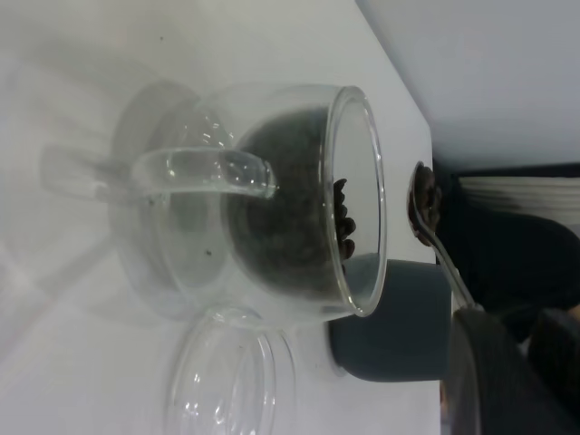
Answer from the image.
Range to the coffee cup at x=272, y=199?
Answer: The z-distance from the camera to the coffee cup at x=272, y=199 is 19.2 centimetres.
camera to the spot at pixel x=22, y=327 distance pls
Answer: The camera sees the spot at pixel x=22, y=327 at a depth of 16.4 centimetres.
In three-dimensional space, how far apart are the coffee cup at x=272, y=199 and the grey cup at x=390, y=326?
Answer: The direct distance between the coffee cup at x=272, y=199 and the grey cup at x=390, y=326 works out to 22.2 centimetres.
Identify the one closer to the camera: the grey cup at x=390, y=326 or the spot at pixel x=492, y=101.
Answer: Of the two, the grey cup at x=390, y=326 and the spot at pixel x=492, y=101, the one nearest the camera is the grey cup at x=390, y=326.
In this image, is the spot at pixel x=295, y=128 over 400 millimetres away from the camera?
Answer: no
